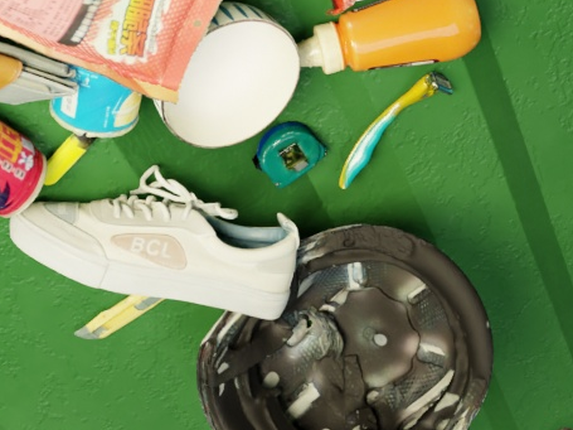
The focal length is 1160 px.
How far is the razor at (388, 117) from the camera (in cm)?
101.4
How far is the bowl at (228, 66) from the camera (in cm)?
89.4
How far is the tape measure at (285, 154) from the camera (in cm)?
100.0
